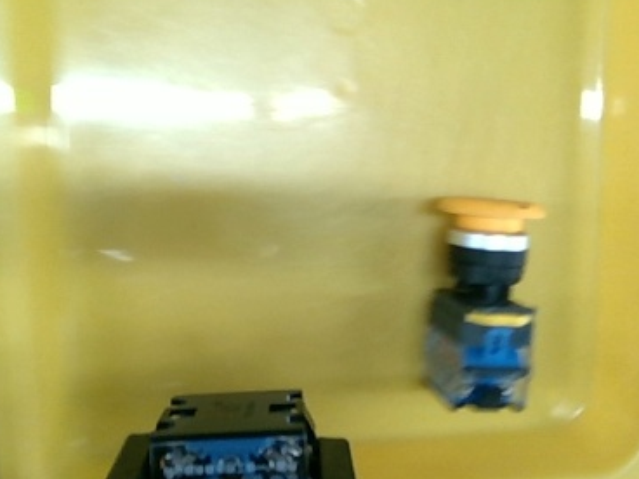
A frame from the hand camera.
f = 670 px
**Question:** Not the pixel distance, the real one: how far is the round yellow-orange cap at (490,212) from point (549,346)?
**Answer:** Roughly 7.6 cm

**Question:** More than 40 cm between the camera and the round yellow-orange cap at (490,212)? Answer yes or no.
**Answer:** No

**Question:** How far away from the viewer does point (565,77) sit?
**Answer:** Roughly 27.7 cm

